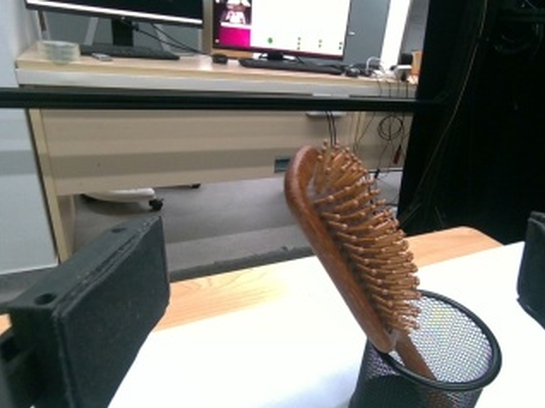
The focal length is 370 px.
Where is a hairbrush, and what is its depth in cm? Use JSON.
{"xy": [347, 222], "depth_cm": 19.1}
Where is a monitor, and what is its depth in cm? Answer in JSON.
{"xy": [276, 28], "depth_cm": 160.0}
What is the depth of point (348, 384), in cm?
32.0
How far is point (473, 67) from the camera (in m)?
1.304
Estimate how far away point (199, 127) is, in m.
1.329
